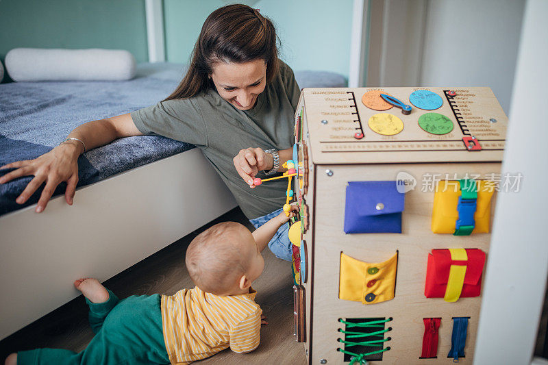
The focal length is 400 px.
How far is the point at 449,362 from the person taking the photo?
0.89m

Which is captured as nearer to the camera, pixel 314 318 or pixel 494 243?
pixel 494 243

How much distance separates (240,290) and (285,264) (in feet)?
1.32

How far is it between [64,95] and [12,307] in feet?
3.34

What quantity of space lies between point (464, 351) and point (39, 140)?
1.17 meters

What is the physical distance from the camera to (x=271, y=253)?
4.66 ft

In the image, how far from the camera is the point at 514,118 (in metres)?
0.52

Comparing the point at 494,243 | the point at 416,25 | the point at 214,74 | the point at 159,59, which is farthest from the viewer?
the point at 159,59

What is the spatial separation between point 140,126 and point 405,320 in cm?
84

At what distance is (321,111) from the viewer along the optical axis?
31.9 inches

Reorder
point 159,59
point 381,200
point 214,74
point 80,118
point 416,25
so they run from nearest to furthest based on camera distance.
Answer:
point 381,200, point 214,74, point 80,118, point 416,25, point 159,59

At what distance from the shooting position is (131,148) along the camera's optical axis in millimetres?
1073

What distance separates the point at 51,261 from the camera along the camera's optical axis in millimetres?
924

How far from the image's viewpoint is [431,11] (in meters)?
2.05

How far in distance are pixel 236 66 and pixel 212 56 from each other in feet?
0.25

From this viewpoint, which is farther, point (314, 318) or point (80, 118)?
point (80, 118)

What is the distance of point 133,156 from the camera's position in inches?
41.8

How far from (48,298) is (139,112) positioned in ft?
1.72

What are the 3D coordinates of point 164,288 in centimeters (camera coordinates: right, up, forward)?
(-33, -32, 122)

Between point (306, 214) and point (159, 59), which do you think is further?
point (159, 59)

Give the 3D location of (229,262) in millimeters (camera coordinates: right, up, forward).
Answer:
(-101, -182, 912)

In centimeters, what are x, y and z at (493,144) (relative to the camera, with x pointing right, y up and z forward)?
(42, 7, 77)

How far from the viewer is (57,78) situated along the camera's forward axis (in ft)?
6.33
